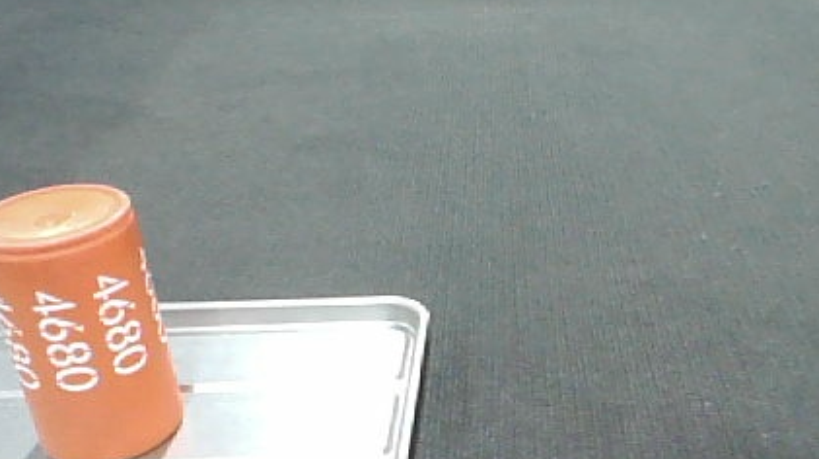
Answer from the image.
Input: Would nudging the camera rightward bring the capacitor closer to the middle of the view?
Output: No.
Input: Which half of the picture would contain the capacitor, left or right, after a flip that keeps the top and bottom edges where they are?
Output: Right.
